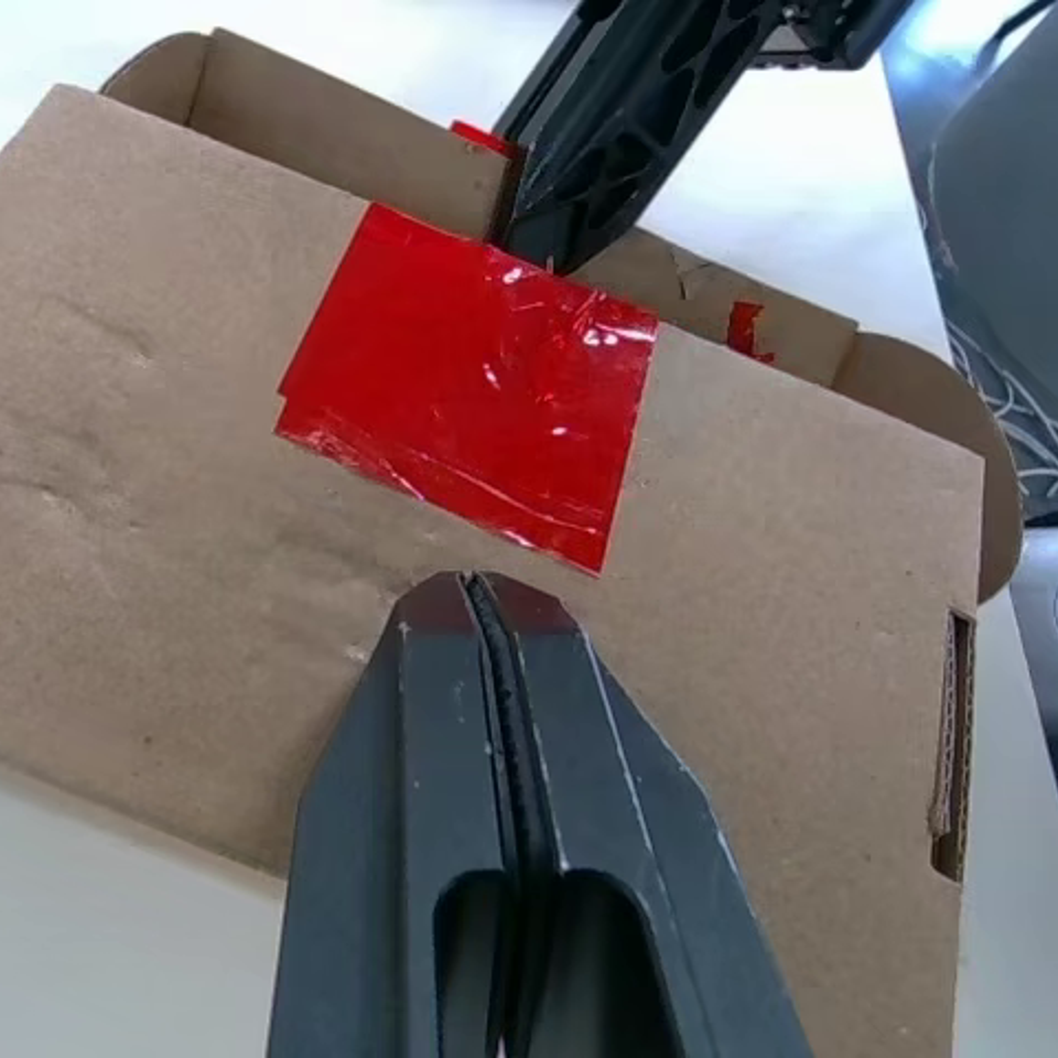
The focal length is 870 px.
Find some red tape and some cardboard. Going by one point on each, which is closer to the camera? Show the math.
Red tape: pixel (463, 375), depth: about 11.9 cm
Cardboard: pixel (31, 541), depth: about 9.7 cm
Comparison: 9.7 < 11.9
Closer: cardboard
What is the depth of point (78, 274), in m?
0.114
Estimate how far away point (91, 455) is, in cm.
10.3
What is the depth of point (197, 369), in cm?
11.1
